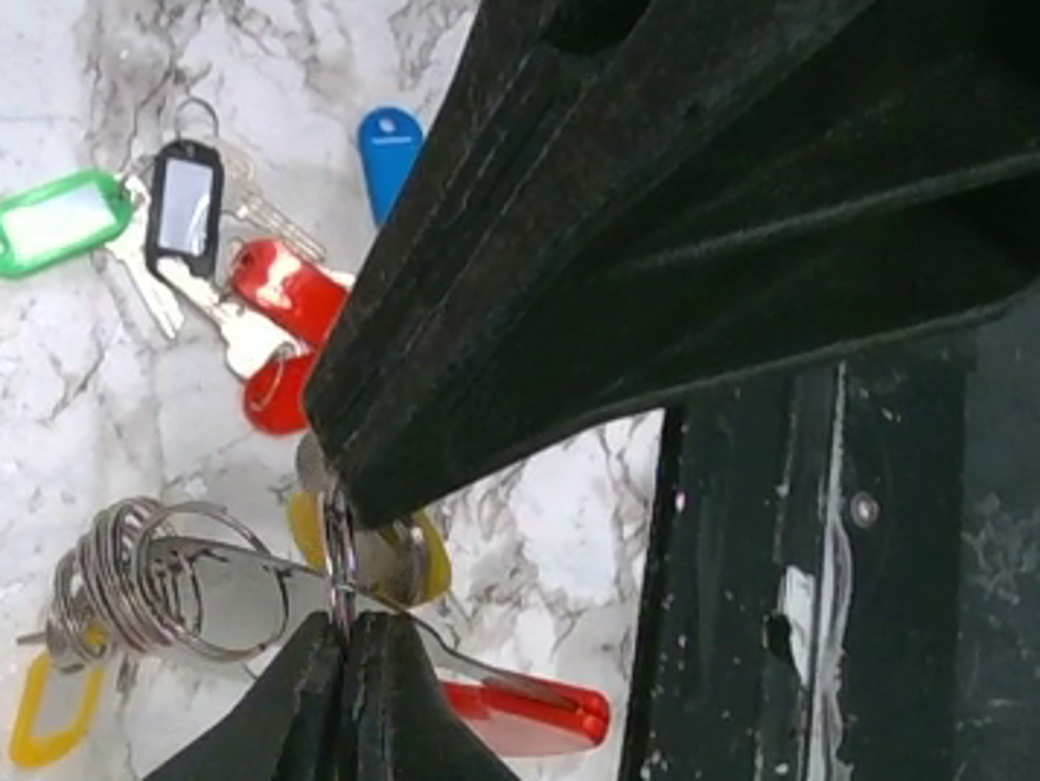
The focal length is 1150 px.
Q1. Suppose a bug flipped the camera feed horizontally. Would the green tag at (80, 211) then show up to the left or right of the blue tag at (388, 129)? Answer in JSON.
A1. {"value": "right"}

Q2. If a plate must go to the right of both the black tag at (187, 173) and the blue tag at (388, 129) in the image, which one must it go beside, the black tag at (187, 173) or the blue tag at (388, 129)? Answer in JSON.
A2. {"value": "the blue tag"}

Q3. In a 1x2 grid whose cells are indexed by decreasing x, which cell contains the green tag at (80, 211), column 0 or column 1? Answer in JSON.
A3. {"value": "column 1"}

